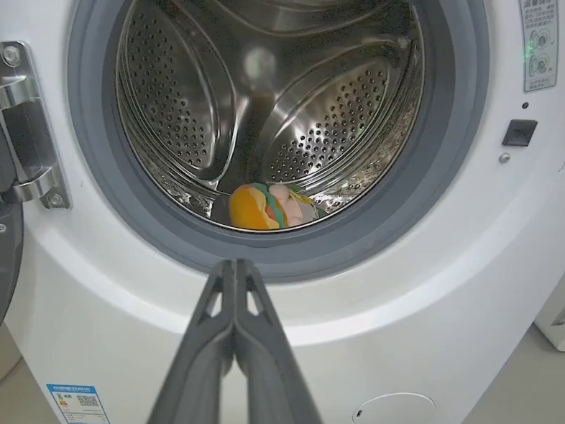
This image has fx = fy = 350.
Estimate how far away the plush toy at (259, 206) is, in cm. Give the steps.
Physical span ≈ 13.4 cm
Edge pixels: (229, 206), (313, 206)
Span in the image = 313 - 229 = 84 px
Distance from the camera = focal length · physical span / span in the image = 350 · 13.4 / 84 = 55.8 cm
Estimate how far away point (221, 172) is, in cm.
72.8
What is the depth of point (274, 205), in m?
0.535
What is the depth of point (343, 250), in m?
0.359
